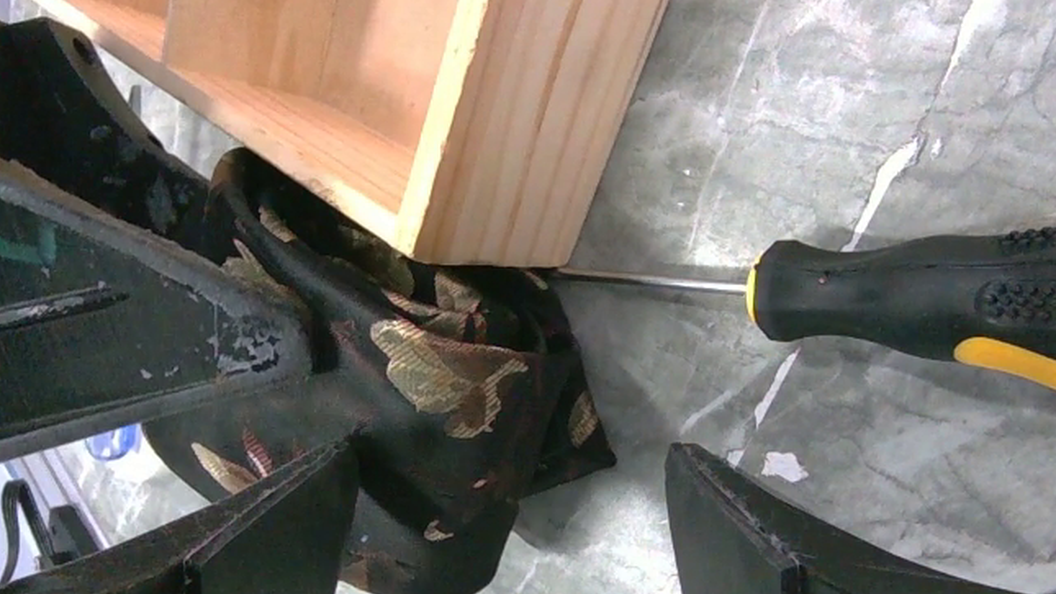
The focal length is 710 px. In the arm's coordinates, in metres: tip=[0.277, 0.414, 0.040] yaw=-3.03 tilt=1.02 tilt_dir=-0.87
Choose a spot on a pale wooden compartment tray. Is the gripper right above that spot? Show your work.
Pale wooden compartment tray: pixel (475, 61)
Spot straight below the gripper: (511, 459)
Gap right in the picture ≈ 0.012 m (measured in the arm's xy plane; from this camera angle, the point appears left of the landing spot)
Gap up in the picture ≈ 0.073 m
Picture right, in the arm's axes = (cos(yaw), sin(yaw)) = (cos(-3.03), sin(-3.03)) = (-0.994, -0.111)
Picture up, in the arm's axes = (-sin(yaw), cos(yaw)) = (0.111, -0.994)
Move = gap right × picture right + gap up × picture up = 0.012 × (-0.994, -0.111) + 0.073 × (0.111, -0.994) = (-0.004, -0.074) m
Goal = tip + move = (0.277, 0.414) + (-0.004, -0.074) = (0.273, 0.340) m
Distance to move = √((-0.004)² + (-0.074)²) = 0.074 m
Lined up (within 0.02 m)? 0.074 ≥ 0.02, so no
